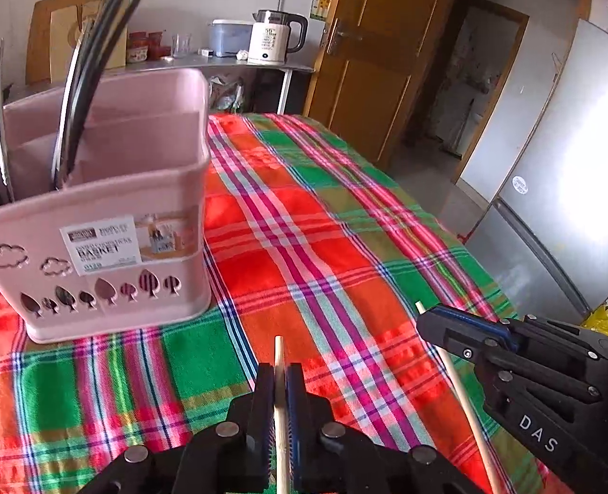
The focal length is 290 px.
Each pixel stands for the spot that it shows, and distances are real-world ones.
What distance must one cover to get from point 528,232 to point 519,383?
34.68 inches

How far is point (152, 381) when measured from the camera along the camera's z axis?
142 millimetres

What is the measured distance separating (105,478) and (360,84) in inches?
60.71

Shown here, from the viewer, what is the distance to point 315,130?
495 mm

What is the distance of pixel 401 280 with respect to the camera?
0.255 meters

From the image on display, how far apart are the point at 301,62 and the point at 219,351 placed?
4.337 ft

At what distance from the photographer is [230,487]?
0.180 feet

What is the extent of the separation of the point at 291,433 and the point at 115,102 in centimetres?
20.6

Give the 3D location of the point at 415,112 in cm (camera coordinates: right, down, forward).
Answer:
(120.2, -149.1, 277.7)

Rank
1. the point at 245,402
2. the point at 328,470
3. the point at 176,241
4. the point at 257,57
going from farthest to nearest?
the point at 257,57
the point at 176,241
the point at 245,402
the point at 328,470

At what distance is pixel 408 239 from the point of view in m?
0.307

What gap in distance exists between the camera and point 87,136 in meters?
0.117

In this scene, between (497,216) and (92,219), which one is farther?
(497,216)

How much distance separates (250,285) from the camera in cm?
21.1

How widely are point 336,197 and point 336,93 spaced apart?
3.730 ft

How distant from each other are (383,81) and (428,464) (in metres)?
1.635

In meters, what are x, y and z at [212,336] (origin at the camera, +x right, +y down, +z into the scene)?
(-0.058, 0.056, 0.175)

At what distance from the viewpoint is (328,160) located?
0.408 metres

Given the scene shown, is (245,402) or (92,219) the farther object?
(92,219)

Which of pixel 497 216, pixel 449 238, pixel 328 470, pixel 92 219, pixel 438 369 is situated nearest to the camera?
pixel 328 470

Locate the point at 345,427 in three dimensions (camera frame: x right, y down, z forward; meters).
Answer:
(0.013, 0.051, 0.072)

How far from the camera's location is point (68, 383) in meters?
0.121
